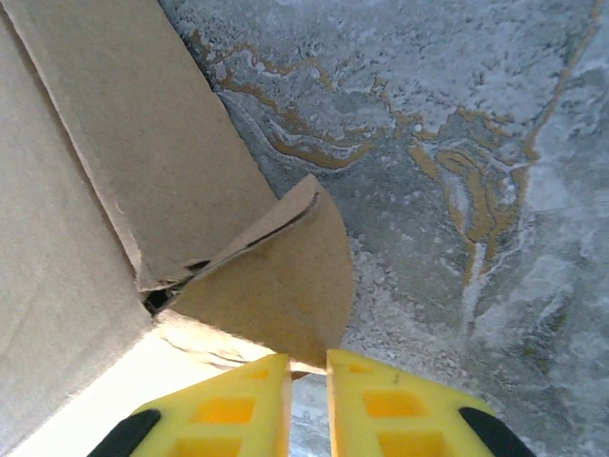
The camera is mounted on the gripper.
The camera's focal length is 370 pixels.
Q: Give the depth of pixel [263, 298] relative to the camera. Answer in cm. Tell me briefly.
A: I'd estimate 8.1 centimetres.
Q: Looking at this photo, what's the depth of pixel [225, 66]? Answer in cm. Tell me briefly.
A: Maybe 11.9 centimetres.
Q: Tell me the distance from the viewpoint to pixel [596, 190]. Answer in cm. Tell me briefly.
A: 7.0 centimetres or so.
Q: the depth at pixel [273, 387]? Answer in cm. Tell me briefly.
A: Looks like 7.2 centimetres.
Q: Distance of pixel [561, 436] from camera < 3.3 centimetres? Reply YES or NO.
A: NO.
Q: Quick sanity check: pixel [304, 322] more than 10 centimetres out from the camera? Reply YES or NO.
A: NO.
Q: How far is pixel [225, 66] away from pixel [561, 436]? Answer in cm. Tell me briefly.
A: About 13.3 centimetres apart.
